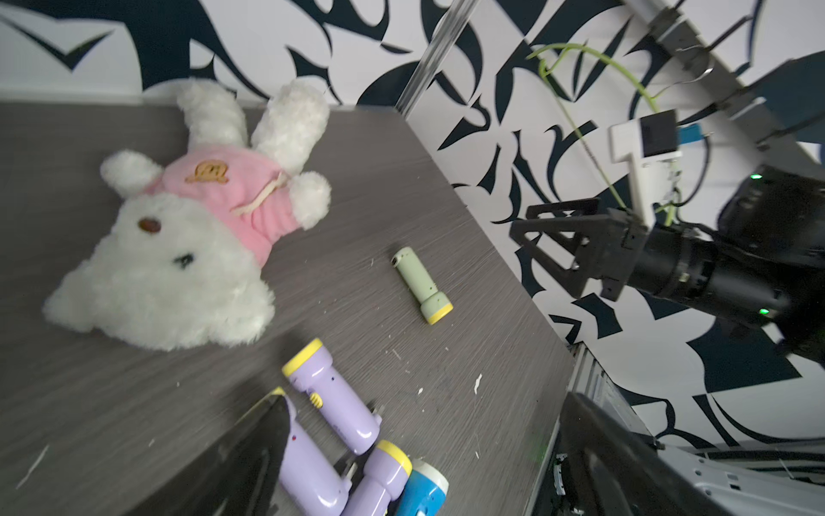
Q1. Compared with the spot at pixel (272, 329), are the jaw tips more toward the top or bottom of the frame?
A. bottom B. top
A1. A

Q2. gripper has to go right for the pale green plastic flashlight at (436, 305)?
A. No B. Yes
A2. B

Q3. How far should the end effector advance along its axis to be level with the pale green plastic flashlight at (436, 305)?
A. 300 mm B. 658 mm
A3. A

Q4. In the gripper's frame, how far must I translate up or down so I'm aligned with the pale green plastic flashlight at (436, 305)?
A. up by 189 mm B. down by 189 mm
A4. B

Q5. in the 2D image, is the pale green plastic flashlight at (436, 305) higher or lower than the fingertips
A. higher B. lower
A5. A

